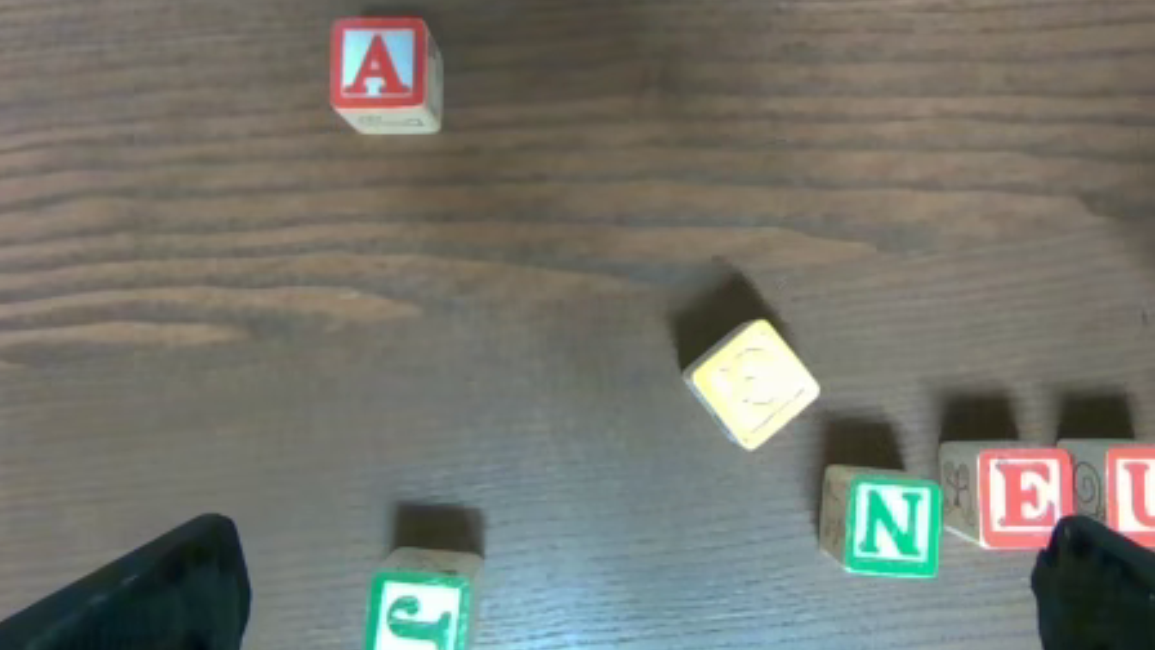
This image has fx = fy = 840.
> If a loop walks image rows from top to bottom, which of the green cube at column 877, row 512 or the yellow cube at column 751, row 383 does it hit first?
The yellow cube
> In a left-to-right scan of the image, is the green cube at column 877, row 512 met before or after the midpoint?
After
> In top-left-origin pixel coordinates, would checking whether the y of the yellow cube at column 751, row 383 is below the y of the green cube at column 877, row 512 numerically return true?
Yes
